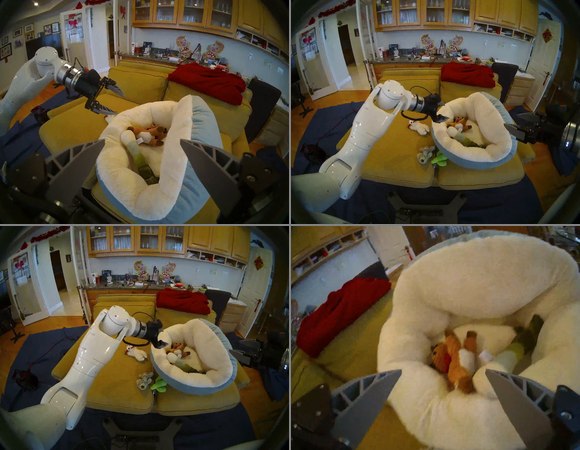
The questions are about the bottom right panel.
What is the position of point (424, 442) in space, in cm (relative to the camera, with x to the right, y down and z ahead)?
(-1.7, 15.4, 17.2)

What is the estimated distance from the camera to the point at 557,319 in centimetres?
20.6

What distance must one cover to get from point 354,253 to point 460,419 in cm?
268.9

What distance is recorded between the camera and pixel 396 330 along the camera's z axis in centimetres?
32.4

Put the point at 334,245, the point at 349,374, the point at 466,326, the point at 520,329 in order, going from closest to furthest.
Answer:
the point at 520,329 < the point at 466,326 < the point at 349,374 < the point at 334,245

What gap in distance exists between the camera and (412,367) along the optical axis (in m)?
0.273

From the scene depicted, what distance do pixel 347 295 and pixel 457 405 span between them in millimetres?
731

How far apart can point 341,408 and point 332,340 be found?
571 millimetres

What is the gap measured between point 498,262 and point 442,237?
3021 mm

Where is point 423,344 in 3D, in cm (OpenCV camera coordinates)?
(-3.2, 1.7, 35.6)

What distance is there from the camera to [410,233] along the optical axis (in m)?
2.747

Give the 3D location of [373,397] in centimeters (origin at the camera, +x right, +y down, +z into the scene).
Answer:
(-3.9, 3.8, 7.8)

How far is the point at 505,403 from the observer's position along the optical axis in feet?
0.264

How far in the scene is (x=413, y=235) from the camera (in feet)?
9.084

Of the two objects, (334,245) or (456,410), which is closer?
(456,410)

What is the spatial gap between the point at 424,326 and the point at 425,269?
149mm

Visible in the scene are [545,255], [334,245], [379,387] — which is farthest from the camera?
[334,245]

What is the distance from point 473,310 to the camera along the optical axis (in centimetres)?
29.4

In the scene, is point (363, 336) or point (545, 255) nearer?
point (545, 255)

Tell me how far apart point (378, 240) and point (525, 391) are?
2887mm

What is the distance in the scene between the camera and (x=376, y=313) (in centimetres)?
63.6

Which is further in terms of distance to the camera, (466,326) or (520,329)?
(466,326)

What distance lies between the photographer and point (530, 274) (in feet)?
0.688
